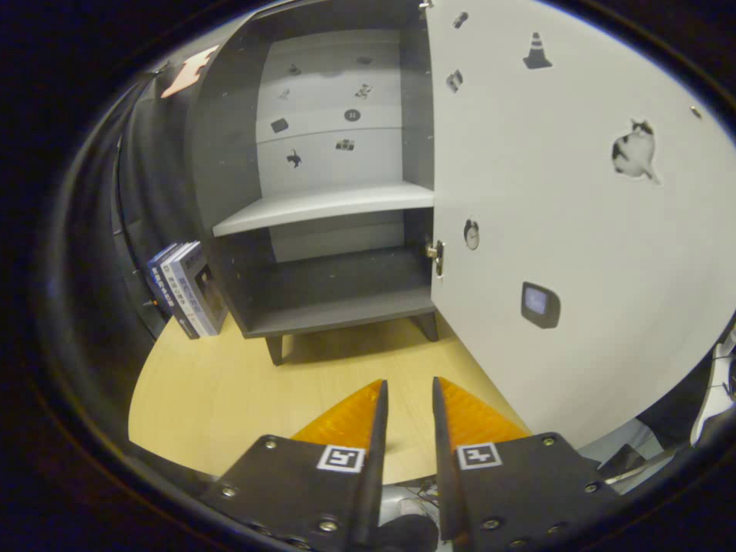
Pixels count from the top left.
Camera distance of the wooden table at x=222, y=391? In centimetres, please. Roughly 39.4 centimetres
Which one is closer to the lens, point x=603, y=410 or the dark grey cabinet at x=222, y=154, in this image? Point x=603, y=410
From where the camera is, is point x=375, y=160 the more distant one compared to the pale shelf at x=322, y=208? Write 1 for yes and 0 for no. 1
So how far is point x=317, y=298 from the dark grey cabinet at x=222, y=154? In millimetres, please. Roughly 346 millimetres
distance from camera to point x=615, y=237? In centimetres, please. Roughly 9.0 centimetres
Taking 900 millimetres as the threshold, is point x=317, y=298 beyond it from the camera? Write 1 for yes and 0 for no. 0
